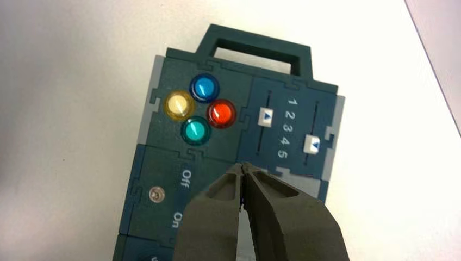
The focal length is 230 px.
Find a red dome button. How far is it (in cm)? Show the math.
Pixel: (221, 113)
Endpoints: (206, 113), (235, 113)
Size in pixels = 235 - 206 = 29 px
Actual size ≈ 3.1 cm
Depth = focal length · actual size / size in pixels = 230 · 3.1 / 29 = 24.6 cm
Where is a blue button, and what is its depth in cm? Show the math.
Pixel: (204, 87)
Endpoints: (204, 74), (204, 103)
Size in pixels = 103 - 74 = 29 px
Actual size ≈ 3.0 cm
Depth = focal length · actual size / size in pixels = 230 · 3.0 / 29 = 23.8 cm
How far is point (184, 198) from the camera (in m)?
0.250
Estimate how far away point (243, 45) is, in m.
0.258
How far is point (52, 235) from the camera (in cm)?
32.4
